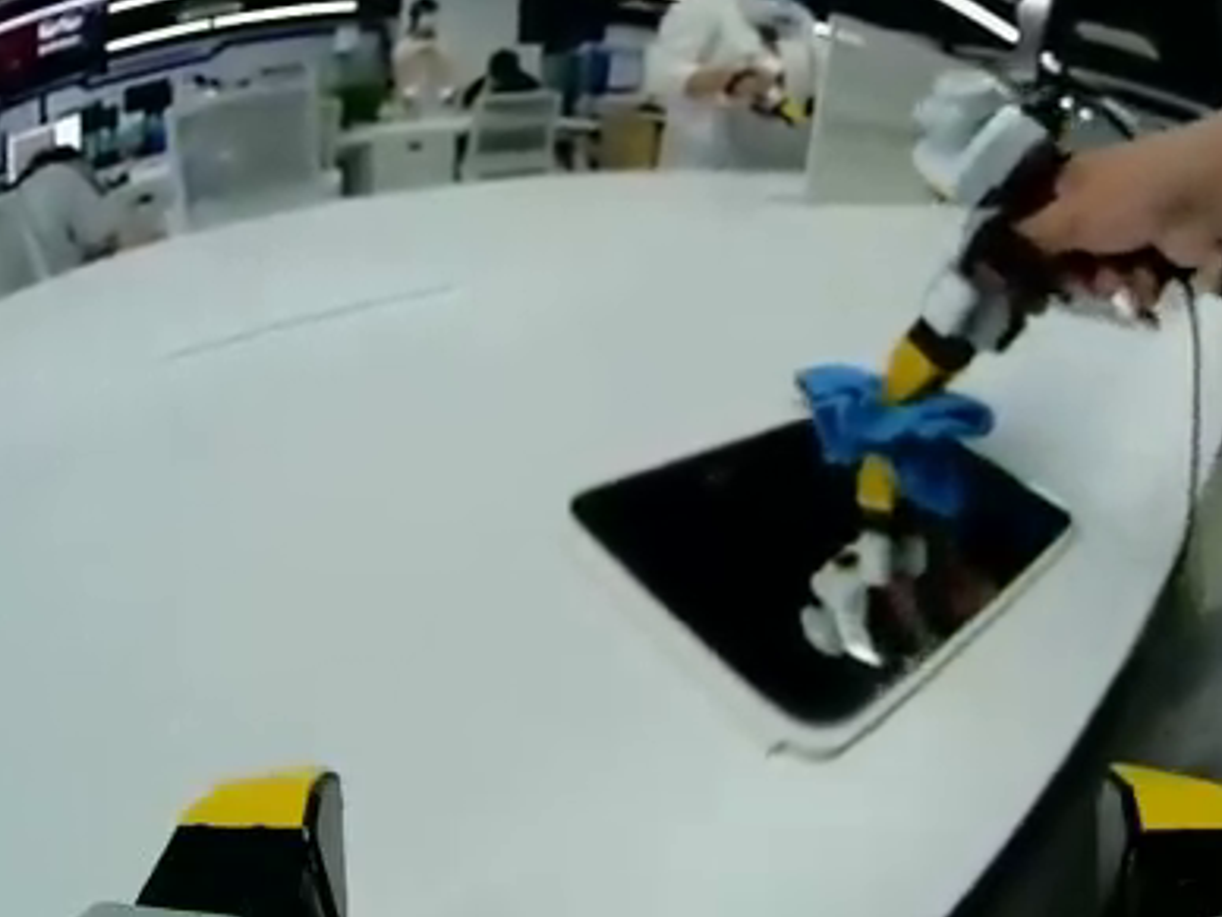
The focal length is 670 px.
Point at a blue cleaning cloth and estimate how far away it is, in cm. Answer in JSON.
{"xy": [914, 436], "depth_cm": 36.5}
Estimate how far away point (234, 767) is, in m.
0.17
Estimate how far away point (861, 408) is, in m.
0.38
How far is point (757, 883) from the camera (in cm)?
16.7
